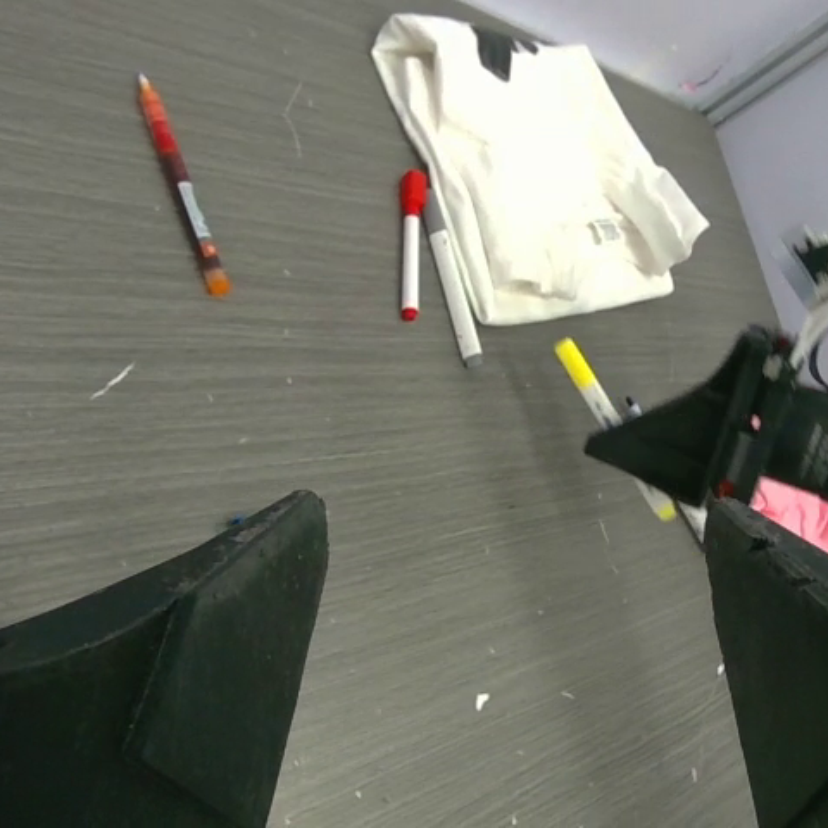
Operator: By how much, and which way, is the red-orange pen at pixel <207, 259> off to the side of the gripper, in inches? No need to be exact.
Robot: 6 in to the left
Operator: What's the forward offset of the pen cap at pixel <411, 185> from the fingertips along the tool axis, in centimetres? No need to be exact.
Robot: approx. 33 cm
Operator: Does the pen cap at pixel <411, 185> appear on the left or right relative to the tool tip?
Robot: left
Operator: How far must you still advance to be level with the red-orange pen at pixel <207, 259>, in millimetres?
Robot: approx. 213 mm
